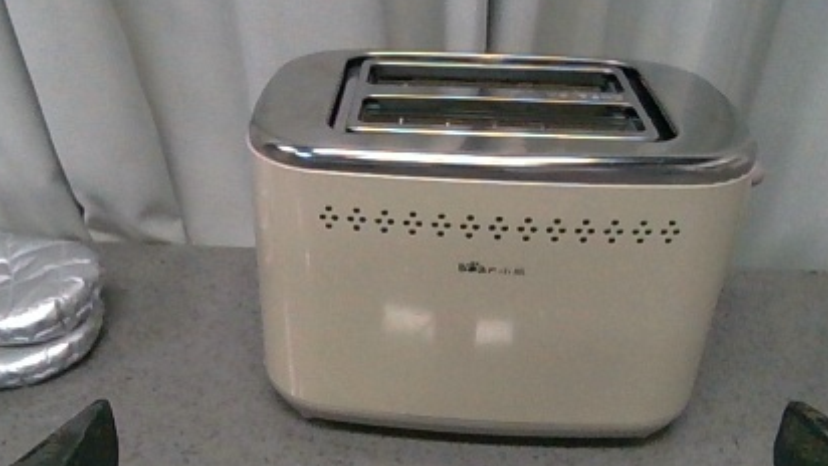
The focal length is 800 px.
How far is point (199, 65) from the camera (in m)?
0.611
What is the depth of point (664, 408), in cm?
44.1
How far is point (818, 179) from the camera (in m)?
0.604
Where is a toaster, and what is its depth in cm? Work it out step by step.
Location: (495, 234)
Edges: (259, 238), (731, 250)
Span in the image = √((731 - 259)² + (250 - 238)²) = 472 px
Physical span ≈ 23.4 cm
Depth = focal length × physical span / span in the image = 800 × 23.4 / 472 = 39.7 cm
